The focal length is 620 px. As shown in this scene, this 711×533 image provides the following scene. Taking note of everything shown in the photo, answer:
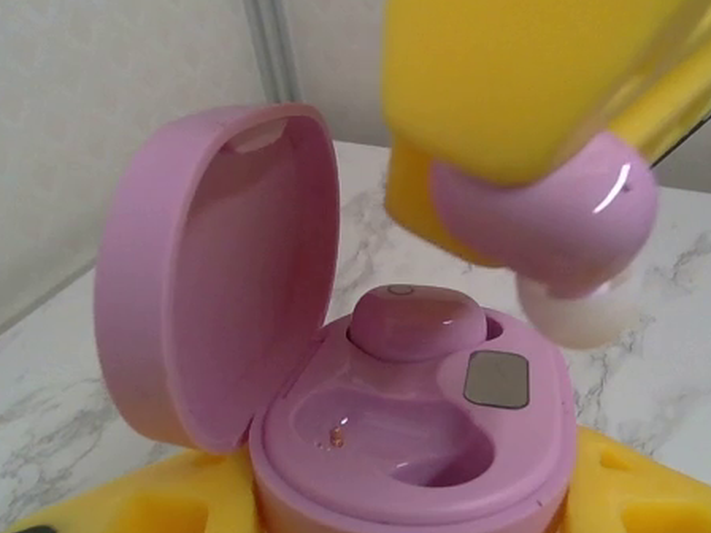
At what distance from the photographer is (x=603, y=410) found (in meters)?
0.394

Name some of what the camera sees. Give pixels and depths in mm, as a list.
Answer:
- held bud (546,222): 51 mm
- lid (213,270): 84 mm
- open pink case (411,452): 73 mm
- seated bud (415,322): 90 mm

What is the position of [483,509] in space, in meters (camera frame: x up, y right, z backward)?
(-0.024, 0.013, -0.059)

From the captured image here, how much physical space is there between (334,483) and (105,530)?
0.075 ft

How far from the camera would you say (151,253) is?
0.188ft

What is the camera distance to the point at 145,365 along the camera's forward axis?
0.059 metres

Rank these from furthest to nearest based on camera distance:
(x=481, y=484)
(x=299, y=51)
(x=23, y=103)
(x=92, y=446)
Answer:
(x=299, y=51) → (x=23, y=103) → (x=92, y=446) → (x=481, y=484)

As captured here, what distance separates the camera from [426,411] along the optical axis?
0.077 metres

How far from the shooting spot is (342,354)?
0.296ft

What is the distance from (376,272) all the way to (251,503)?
0.487 m

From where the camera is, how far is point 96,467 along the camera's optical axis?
1.376ft

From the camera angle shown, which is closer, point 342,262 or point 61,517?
point 61,517

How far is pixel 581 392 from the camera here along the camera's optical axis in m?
0.409

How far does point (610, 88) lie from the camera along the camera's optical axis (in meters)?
0.044

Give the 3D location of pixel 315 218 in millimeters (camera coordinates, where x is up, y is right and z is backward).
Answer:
(8, -7, -108)

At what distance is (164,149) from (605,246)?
0.141 ft

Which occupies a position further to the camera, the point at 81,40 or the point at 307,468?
the point at 81,40

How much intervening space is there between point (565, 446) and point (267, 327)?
0.160ft
